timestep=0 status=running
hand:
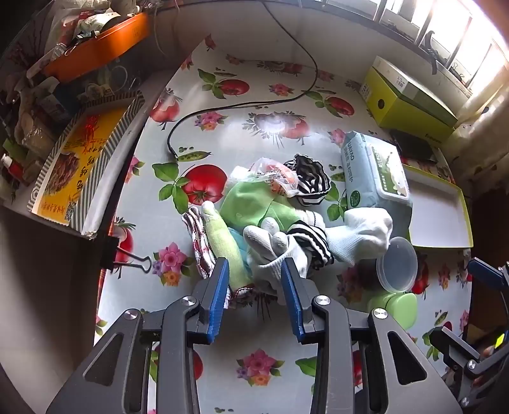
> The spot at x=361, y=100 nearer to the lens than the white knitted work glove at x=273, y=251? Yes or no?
no
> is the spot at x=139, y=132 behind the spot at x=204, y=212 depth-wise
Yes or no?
yes
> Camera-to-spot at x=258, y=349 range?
Roughly 19.9 cm from the viewpoint.
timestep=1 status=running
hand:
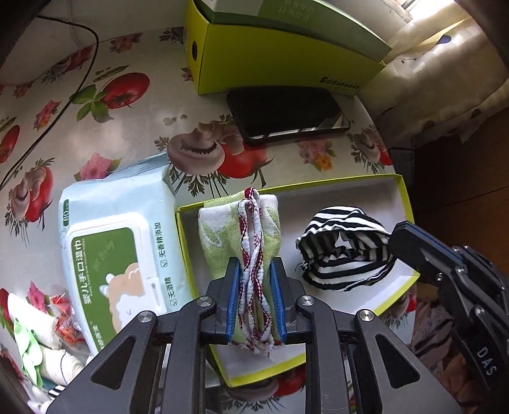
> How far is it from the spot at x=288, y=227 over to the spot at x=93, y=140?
About 22.7 cm, straight-line.
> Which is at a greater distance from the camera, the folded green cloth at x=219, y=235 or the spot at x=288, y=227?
My answer is the spot at x=288, y=227.
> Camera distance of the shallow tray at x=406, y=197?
Estimated at 21.1 cm.
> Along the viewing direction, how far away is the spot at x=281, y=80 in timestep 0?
38.7 cm.
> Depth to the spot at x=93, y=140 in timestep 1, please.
Roughly 14.7 cm from the viewpoint.
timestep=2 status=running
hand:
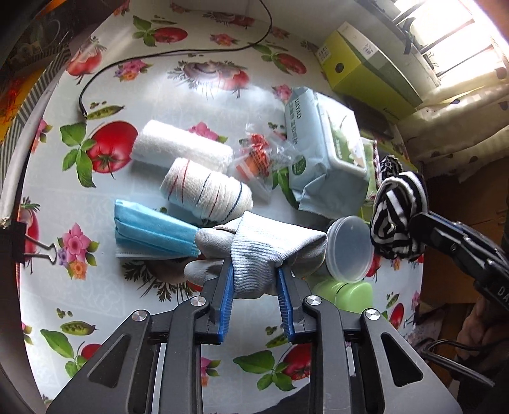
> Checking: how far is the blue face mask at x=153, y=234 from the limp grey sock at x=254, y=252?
My estimate is 8.9 cm.
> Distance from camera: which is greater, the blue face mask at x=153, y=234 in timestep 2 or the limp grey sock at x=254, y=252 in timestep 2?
Farther: the blue face mask
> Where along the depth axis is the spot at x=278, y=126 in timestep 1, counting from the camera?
Estimated at 19.9 cm.
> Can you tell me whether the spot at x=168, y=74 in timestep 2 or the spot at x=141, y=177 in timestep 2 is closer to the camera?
The spot at x=141, y=177 in timestep 2, by the look of it.
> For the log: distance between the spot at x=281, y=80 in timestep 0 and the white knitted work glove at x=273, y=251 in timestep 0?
Around 42.2 cm, point to point.
